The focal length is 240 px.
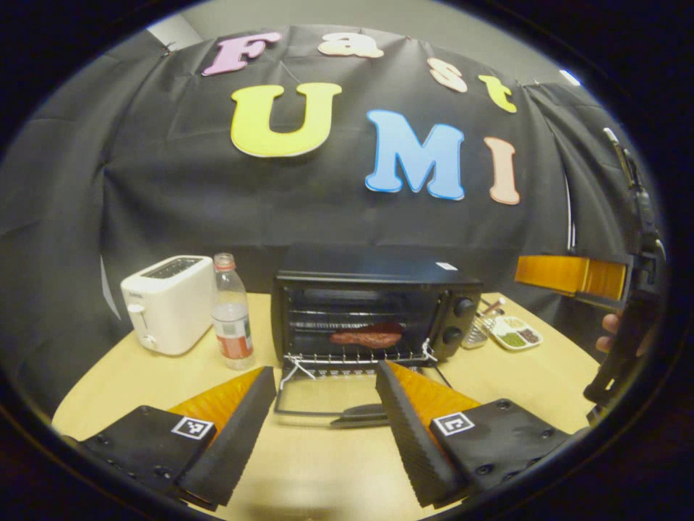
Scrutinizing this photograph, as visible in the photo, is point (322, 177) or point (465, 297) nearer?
point (465, 297)

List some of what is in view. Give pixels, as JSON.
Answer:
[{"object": "black electric oven", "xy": [373, 307]}]

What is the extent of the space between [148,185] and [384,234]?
80.6cm

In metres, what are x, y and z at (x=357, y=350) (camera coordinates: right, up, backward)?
(0.023, -0.189, -0.401)

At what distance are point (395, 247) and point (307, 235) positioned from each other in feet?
0.901

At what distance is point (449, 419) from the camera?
0.064 meters

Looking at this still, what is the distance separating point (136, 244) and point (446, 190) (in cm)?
109.1

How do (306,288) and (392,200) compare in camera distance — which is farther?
(392,200)

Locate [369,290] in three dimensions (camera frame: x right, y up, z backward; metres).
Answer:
(0.034, -0.051, -0.344)

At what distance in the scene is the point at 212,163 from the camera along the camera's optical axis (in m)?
0.555

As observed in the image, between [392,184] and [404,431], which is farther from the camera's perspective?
[392,184]

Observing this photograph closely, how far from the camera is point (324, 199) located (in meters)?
0.648

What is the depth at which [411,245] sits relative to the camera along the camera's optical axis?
727mm

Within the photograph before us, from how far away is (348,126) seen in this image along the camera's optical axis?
60.4cm

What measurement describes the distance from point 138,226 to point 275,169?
0.530 m

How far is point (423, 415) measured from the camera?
76mm

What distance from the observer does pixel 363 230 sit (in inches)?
27.19

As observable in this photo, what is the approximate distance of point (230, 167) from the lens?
22.51 inches
